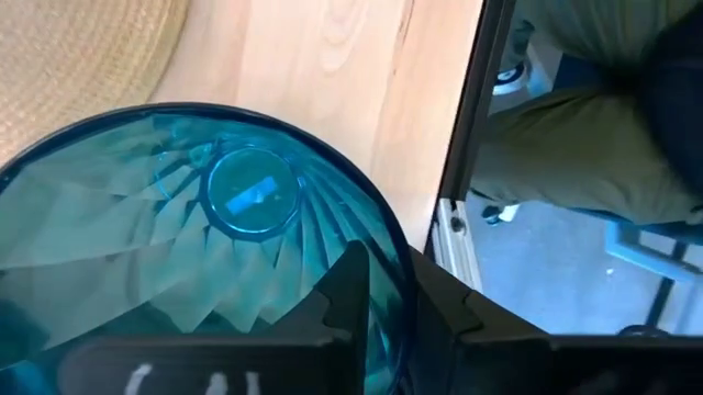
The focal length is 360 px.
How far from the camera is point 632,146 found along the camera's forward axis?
1.691 ft

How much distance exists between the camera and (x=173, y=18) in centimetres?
19.1

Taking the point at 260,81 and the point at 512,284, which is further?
the point at 512,284

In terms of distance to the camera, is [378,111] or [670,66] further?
[670,66]

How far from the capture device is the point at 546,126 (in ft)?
1.861

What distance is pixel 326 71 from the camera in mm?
215

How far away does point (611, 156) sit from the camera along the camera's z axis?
525 millimetres

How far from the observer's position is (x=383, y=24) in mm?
215

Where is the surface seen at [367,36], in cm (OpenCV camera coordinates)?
(0.8, -10.0, 21.5)

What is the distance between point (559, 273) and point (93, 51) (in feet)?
5.406

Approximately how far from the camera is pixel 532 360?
0.038 meters

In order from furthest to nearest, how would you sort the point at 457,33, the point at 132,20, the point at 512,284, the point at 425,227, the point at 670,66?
the point at 512,284, the point at 670,66, the point at 425,227, the point at 457,33, the point at 132,20

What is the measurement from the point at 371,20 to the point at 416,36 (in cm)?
3.0

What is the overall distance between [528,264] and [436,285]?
151.6 cm

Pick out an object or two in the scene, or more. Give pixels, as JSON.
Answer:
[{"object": "blue glass", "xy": [209, 263]}]

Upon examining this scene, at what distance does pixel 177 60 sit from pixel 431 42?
0.497 feet

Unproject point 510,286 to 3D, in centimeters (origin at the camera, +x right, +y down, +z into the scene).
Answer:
(62.7, 34.6, 142.0)

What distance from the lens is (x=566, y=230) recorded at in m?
1.407
